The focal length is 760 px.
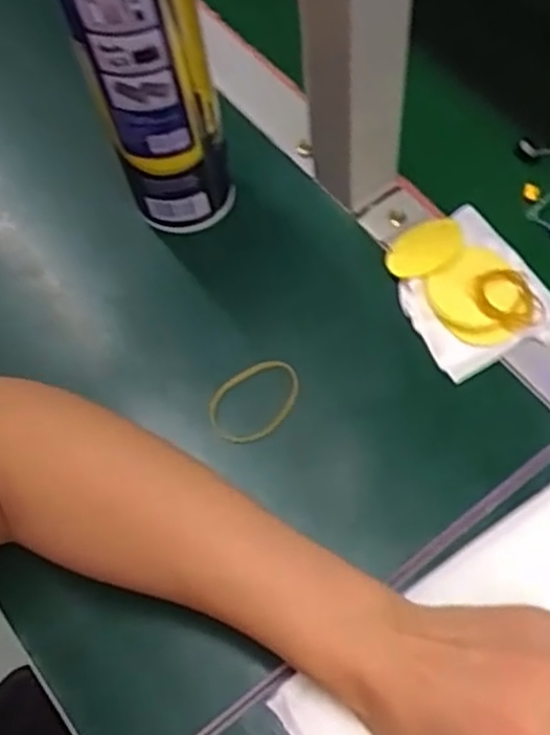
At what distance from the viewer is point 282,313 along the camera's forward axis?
0.496 metres

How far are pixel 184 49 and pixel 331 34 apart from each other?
85mm

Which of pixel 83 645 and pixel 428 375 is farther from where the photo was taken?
pixel 428 375

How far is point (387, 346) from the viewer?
460 mm

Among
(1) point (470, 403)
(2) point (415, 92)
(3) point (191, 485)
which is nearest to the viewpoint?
(3) point (191, 485)

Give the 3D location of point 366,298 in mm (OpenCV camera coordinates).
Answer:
(58, -43, 483)

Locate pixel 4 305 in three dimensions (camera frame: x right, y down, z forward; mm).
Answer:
(-171, -38, 514)

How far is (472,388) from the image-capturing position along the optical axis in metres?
0.442

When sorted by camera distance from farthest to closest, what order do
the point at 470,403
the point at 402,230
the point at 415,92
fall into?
1. the point at 415,92
2. the point at 402,230
3. the point at 470,403

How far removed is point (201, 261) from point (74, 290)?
0.085 meters

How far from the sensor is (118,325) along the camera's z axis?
50.6cm

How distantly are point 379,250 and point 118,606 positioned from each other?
0.269 metres

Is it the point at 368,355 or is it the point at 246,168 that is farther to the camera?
the point at 246,168

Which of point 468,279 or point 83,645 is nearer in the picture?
point 83,645

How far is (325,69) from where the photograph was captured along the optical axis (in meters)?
0.467

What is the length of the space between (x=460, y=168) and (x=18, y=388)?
38.8cm

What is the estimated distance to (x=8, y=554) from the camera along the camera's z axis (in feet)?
1.293

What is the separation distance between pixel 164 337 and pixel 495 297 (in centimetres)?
20.9

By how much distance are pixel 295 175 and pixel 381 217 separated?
0.067 metres

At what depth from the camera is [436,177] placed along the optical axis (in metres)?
0.621

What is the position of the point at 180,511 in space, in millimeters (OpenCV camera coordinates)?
(-43, 66, 349)

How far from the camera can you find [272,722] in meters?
0.353

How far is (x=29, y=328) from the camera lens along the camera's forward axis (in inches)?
19.84
